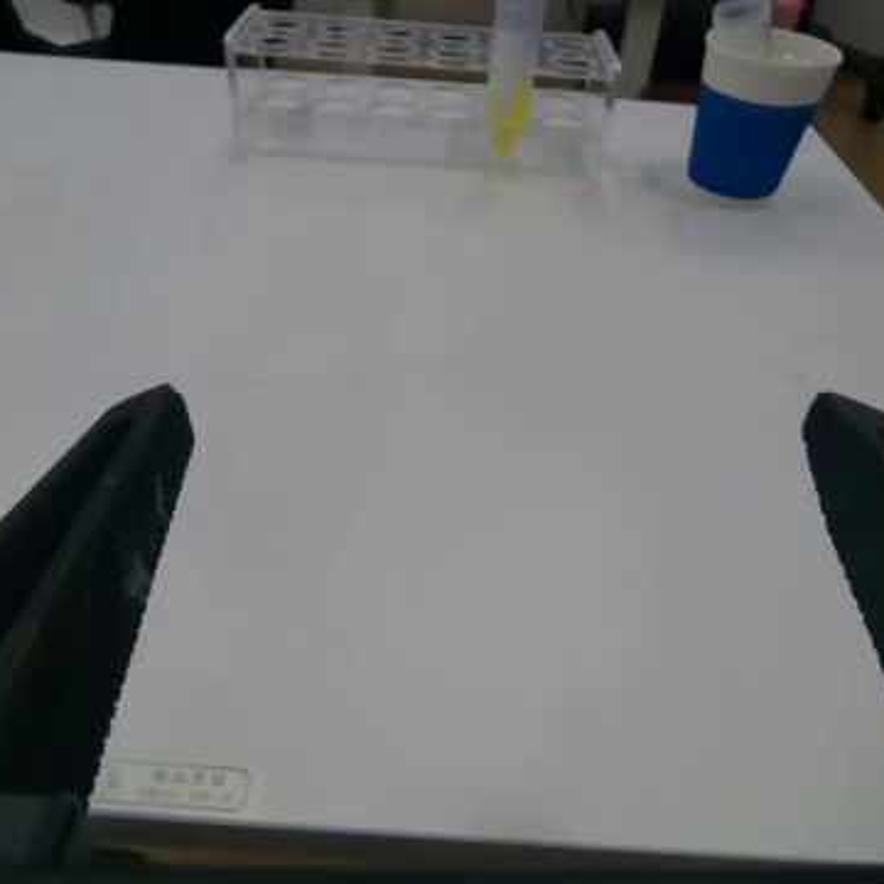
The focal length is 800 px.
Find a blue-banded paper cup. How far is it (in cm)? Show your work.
Location: (764, 89)
Edge pixels: (697, 105), (809, 121)
Span in the image = √((809 − 697)² + (121 − 105)²) = 113 px
Physical span ≈ 6.5 cm
Depth = focal length × physical span / span in the image = 800 × 6.5 / 113 = 46.0 cm
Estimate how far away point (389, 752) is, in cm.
22.8
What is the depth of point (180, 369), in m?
0.352
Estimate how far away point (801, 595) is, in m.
0.282
